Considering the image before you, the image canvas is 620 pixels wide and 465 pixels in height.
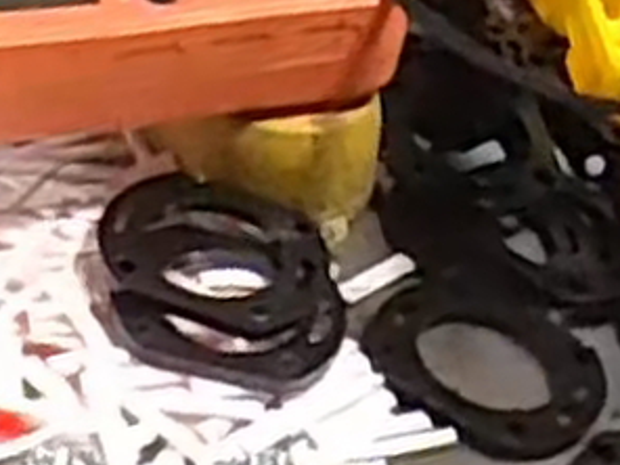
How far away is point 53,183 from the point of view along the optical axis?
0.413 metres

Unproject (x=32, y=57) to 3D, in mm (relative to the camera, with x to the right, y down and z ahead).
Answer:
(-64, -41, 354)

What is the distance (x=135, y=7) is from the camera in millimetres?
368

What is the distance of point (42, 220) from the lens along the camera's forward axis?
1.307 feet

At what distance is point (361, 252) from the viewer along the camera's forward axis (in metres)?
0.418

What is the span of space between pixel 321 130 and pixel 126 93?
58 millimetres

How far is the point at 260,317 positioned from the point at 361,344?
0.027 meters

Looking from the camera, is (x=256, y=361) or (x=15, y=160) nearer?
(x=256, y=361)

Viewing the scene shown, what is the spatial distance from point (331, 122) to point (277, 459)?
9.4 cm

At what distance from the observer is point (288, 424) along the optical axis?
363 mm

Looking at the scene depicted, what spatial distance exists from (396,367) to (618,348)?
0.220ft

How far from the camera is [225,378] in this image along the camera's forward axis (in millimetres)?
367

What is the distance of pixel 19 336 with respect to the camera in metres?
0.365

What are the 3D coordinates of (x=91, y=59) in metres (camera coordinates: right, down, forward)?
(-0.051, -0.041, 0.360)

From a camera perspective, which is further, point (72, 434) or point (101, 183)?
point (101, 183)

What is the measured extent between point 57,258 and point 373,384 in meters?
0.085

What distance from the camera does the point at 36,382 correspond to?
355 mm

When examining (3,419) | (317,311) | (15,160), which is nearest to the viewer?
(3,419)

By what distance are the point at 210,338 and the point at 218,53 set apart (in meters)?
0.069

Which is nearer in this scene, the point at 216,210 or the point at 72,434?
the point at 72,434

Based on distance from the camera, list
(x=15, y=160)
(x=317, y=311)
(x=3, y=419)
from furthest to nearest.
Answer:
(x=15, y=160) > (x=317, y=311) > (x=3, y=419)

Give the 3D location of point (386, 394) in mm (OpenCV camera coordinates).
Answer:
(18, 39, 372)

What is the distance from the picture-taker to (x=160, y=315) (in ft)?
1.219
